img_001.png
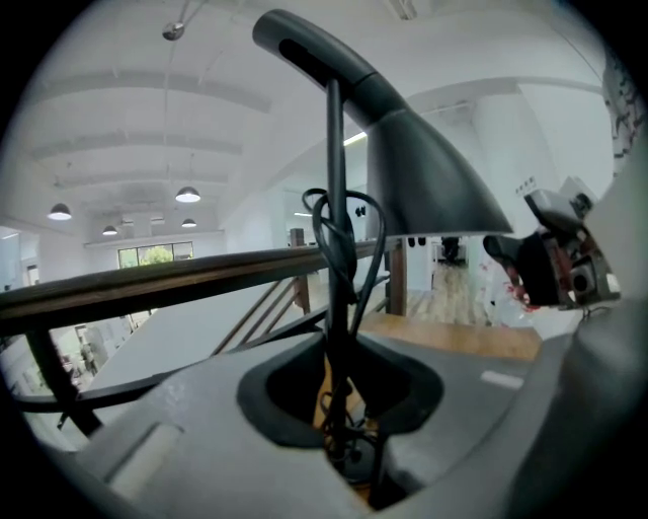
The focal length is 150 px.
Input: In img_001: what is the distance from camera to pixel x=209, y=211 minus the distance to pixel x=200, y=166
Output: 1.93 m.
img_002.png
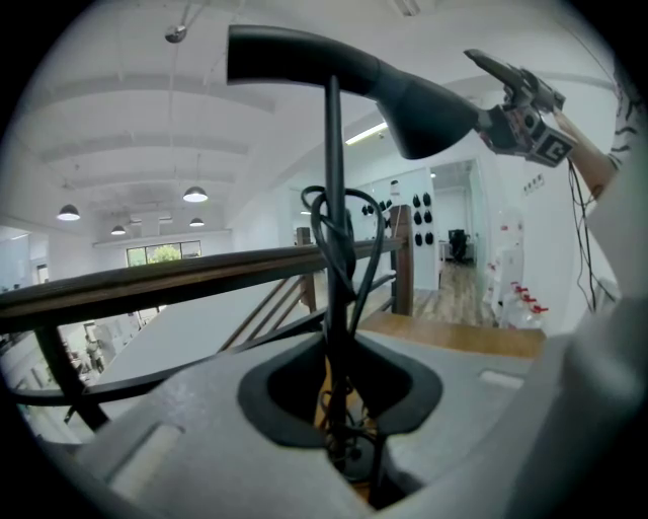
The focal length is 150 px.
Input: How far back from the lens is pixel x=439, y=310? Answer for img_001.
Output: 2.03 m.
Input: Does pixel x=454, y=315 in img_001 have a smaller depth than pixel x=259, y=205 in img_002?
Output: Yes.
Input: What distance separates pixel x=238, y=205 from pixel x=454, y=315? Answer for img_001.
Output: 5.12 m.
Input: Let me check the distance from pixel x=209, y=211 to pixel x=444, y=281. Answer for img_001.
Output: 8.23 m.
